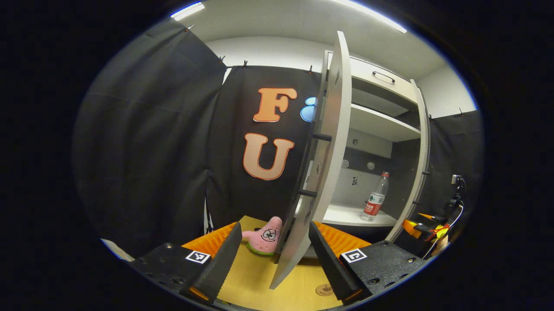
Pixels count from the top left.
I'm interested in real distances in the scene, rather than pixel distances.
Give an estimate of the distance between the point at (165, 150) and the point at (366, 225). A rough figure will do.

about 100 cm

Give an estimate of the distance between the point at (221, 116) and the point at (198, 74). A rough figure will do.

about 42 cm

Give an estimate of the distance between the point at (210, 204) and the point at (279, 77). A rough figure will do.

about 125 cm

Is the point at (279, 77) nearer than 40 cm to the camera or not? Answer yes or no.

no

